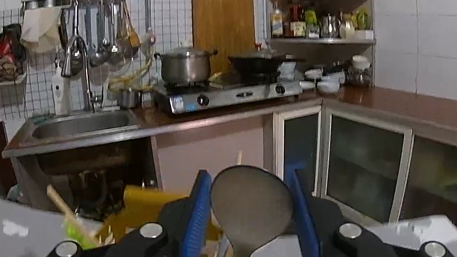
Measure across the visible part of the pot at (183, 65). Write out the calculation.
True size ~ 17.3 cm
Opposite edges: (185, 47), (189, 83)
Apparent size = sqrt((189 - 185)**2 + (83 - 47)**2) = 36 px
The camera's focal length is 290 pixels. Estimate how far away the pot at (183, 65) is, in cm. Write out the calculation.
Depth = focal length * true size / apparent size = 290 * 17.3 / 36 = 139.4 cm
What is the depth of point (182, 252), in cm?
7.0
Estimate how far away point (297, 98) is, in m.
1.545
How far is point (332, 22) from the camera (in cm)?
179.2
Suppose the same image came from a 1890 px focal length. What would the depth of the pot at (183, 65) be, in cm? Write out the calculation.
Depth = focal length * true size / apparent size = 1890 * 17.3 / 36 = 908.2 cm
